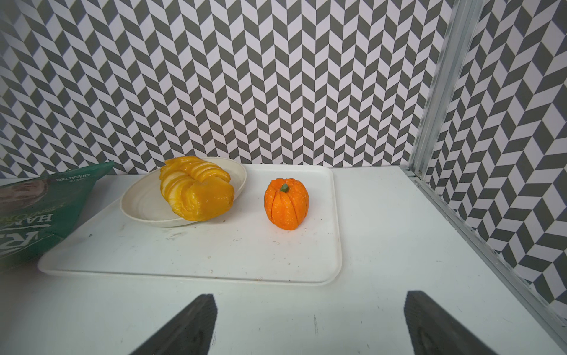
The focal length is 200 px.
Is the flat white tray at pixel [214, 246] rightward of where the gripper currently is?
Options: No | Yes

No

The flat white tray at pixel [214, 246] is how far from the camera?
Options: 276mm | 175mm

276mm

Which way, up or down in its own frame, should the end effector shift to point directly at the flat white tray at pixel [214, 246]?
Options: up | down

down

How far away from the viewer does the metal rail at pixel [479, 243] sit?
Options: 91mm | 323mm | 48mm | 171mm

323mm

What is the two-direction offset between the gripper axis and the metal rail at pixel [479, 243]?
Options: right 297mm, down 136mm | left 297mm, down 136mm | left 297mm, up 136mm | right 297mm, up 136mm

right 297mm, down 136mm

